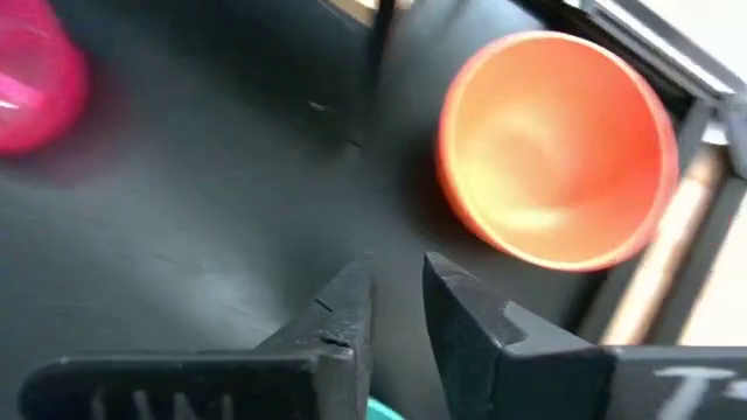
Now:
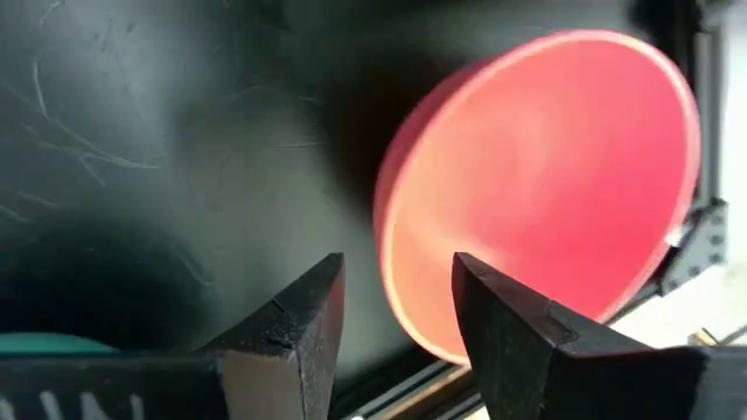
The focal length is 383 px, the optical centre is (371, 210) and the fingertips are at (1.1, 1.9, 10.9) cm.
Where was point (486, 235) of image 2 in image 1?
[547, 202]
